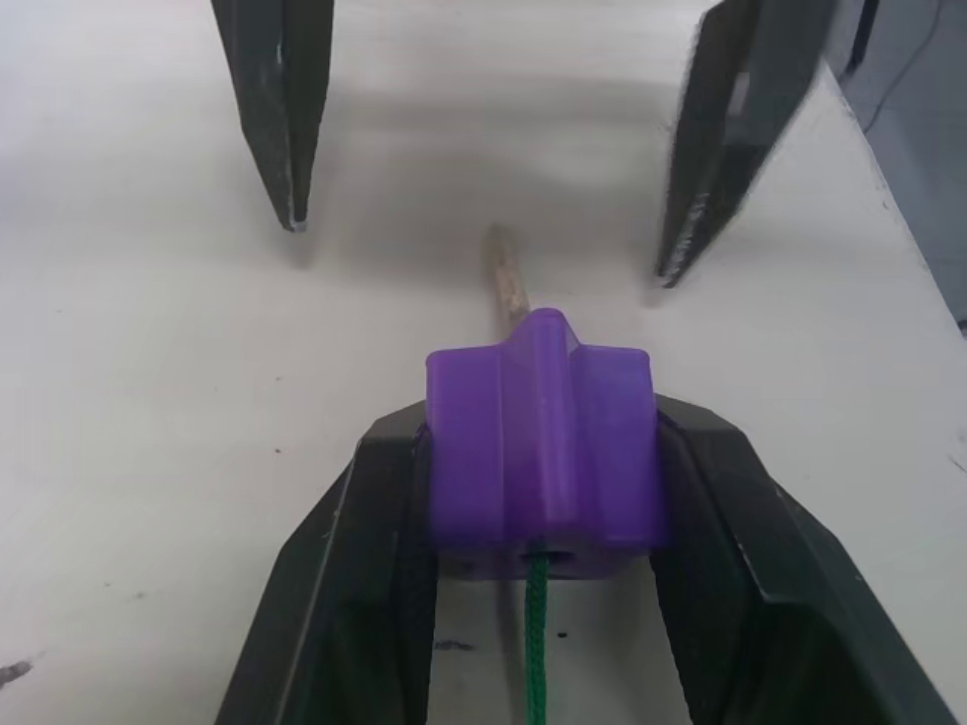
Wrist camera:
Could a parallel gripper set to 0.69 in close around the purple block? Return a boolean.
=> false
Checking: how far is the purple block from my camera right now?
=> The depth is 3 in.
